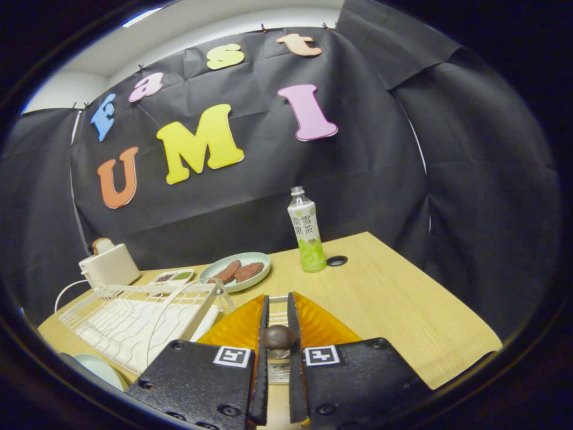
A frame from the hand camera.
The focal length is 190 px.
Q1. What is the depth separation between the white dish rack at pixel (143,313) and point (336,255), the farther of the two?
A) 72.3 centimeters
B) 19.0 centimeters
C) 46.3 centimeters
D) 29.6 centimeters
A1. B)

Q2. Need the farther of the bottle at pixel (307,230) and point (421,257) from the camera.
A) point (421,257)
B) the bottle at pixel (307,230)
A2. A)

Q3. Could you estimate how far point (350,239) is from the camera?
A) 36.0 centimeters
B) 55.7 centimeters
C) 86.2 centimeters
D) 23.3 centimeters
A3. B)

Q4. Give me the depth of point (190,135).
A) 64.2 centimeters
B) 38.0 centimeters
A4. A)

Q5. what is distance of point (389,275) to the camera
A) 18.0 centimeters
B) 53.3 centimeters
C) 31.0 centimeters
A5. C)

Q6. At what distance from the camera does point (412,279) appear?
A) 57.0 centimeters
B) 12.8 centimeters
C) 27.0 centimeters
A6. C)

